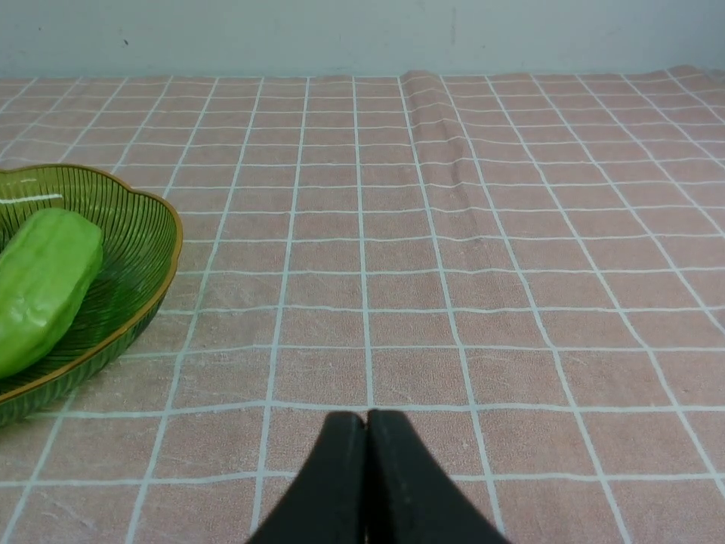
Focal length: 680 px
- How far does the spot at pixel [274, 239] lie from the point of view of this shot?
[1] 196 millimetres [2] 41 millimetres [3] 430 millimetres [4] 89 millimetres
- 3
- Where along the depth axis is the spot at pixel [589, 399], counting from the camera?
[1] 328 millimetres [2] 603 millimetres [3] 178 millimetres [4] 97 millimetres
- 1
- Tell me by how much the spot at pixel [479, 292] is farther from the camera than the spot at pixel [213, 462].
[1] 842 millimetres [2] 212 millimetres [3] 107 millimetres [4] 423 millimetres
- 3
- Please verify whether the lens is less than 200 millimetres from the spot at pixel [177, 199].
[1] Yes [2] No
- 2
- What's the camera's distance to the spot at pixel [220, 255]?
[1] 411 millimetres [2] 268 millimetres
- 1
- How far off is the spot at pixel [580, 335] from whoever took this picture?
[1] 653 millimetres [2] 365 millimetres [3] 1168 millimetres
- 2
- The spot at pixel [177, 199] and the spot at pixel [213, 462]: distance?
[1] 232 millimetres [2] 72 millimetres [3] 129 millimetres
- 1
